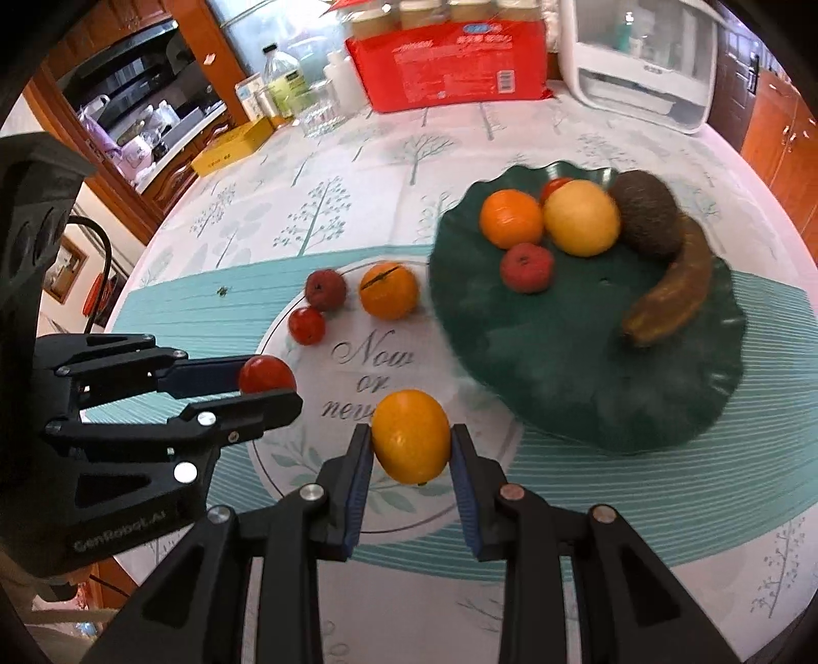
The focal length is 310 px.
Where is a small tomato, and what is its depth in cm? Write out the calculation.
Position in the image: (307, 326)
Edge pixels: (303, 307), (310, 345)
Apparent span = √((310 - 303)² + (345 - 307)²) = 39 px
Real span ≈ 2.7 cm
Depth = focal length × real span / apparent span = 310 × 2.7 / 39 = 21.5 cm
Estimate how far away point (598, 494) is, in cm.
13.8
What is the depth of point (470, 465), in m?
0.092
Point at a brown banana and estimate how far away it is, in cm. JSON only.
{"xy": [675, 291], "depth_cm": 13.7}
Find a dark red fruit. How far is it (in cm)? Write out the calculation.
Position in the image: (326, 290)
Edge pixels: (325, 268), (325, 313)
Apparent span = 313 - 268 = 45 px
Real span ≈ 3.3 cm
Depth = focal length × real span / apparent span = 310 × 3.3 / 45 = 22.7 cm
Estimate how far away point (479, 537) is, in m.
0.068
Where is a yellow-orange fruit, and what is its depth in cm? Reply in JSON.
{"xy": [410, 435], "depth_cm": 10.5}
